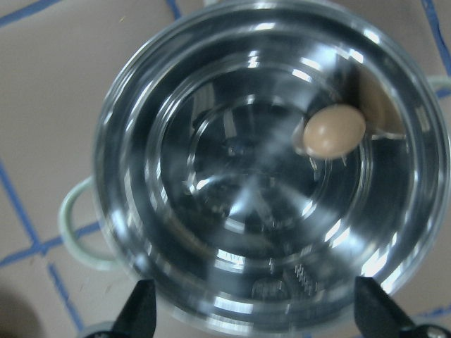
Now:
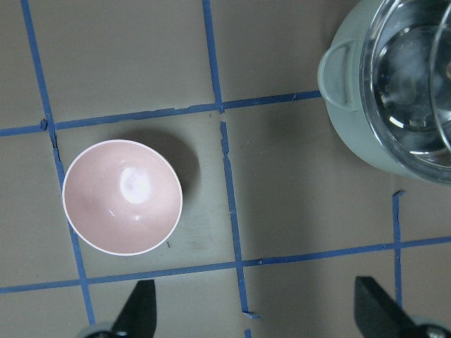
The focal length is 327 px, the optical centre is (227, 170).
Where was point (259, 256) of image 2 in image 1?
out of view
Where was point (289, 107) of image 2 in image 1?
hidden
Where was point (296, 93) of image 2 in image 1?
hidden
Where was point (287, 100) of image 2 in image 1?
hidden
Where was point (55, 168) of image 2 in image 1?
out of view
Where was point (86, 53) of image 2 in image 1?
out of view
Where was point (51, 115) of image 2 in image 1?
out of view
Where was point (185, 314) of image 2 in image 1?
out of view
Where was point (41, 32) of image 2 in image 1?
out of view
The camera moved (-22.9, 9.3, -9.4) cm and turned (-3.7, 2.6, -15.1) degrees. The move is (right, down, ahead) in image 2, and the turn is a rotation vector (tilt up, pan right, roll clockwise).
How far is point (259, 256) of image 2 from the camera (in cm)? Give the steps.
Same point in image 1: out of view, so can't triangulate
Depth ≈ 49.3 cm
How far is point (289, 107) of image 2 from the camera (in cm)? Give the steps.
Same point in image 1: hidden, so can't triangulate
Depth ≈ 45.4 cm
